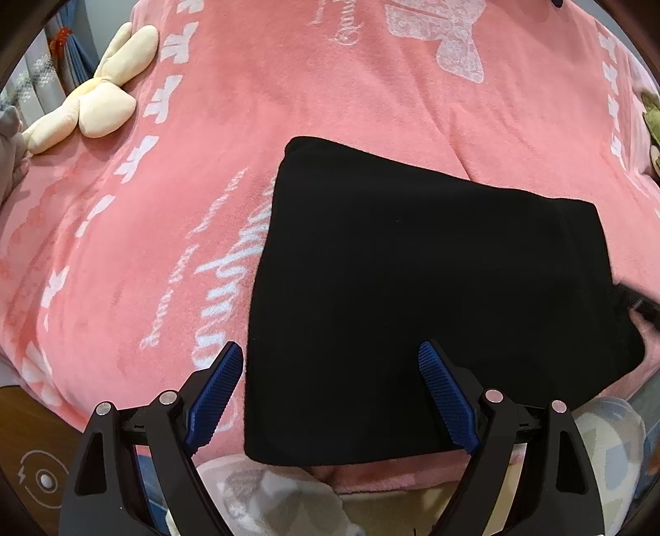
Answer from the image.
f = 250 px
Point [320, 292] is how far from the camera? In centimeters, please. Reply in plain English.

Maybe 12.8 cm.

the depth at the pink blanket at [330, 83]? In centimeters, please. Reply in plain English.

I'd estimate 33.0 cm.

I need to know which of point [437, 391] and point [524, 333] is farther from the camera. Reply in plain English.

It would be point [524, 333].

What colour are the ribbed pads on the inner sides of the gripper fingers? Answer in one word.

Blue

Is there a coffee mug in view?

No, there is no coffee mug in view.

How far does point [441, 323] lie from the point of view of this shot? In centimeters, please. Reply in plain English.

It's roughly 11.6 cm from the lens.

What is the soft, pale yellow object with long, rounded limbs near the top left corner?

A plush toy

